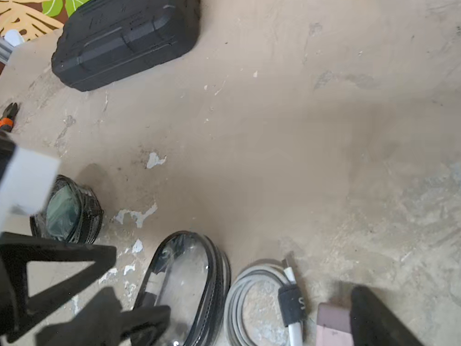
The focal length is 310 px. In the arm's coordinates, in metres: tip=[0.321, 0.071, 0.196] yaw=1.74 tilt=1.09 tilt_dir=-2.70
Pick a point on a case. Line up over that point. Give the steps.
Case: pixel (133, 28)
Spot straight below the gripper: (337, 324)
Offset right in the image ≈ -0.206 m
Offset up in the image ≈ 0.326 m
Image right, in the arm's axes = (cos(yaw), sin(yaw)) = (cos(1.74), sin(1.74)) = (-0.168, 0.986)
Image up, in the arm's axes = (-sin(yaw), cos(yaw)) = (-0.986, -0.168)
Move = offset right × image right + offset up × image up = -0.206 × (-0.168, 0.986) + 0.326 × (-0.986, -0.168) = (-0.287, -0.258) m
Target = tip + move = (0.321, 0.071) + (-0.287, -0.258) = (0.034, -0.187) m
Length of the move = √((-0.287)² + (-0.258)²) = 0.386 m
Lined up already (within 0.02 m)? 0.386 ≥ 0.02, so no
